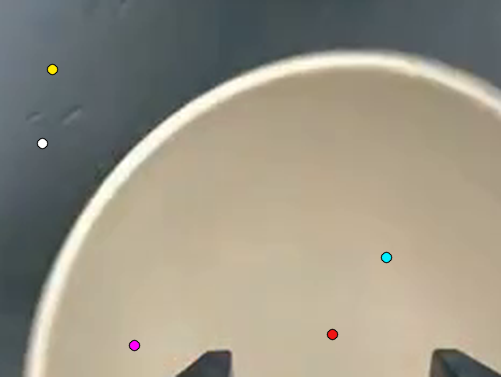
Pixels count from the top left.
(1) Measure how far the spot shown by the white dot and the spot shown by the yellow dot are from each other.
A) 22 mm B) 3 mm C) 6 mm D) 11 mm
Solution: A
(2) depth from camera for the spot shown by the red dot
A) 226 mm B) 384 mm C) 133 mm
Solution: A
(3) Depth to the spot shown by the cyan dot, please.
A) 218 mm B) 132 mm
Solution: A
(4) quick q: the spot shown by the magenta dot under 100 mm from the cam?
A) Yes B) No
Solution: B
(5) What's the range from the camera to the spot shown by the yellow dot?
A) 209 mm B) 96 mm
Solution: A
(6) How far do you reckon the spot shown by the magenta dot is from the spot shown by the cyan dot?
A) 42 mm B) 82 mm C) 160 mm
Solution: B
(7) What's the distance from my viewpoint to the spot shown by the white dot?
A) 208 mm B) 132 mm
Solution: A
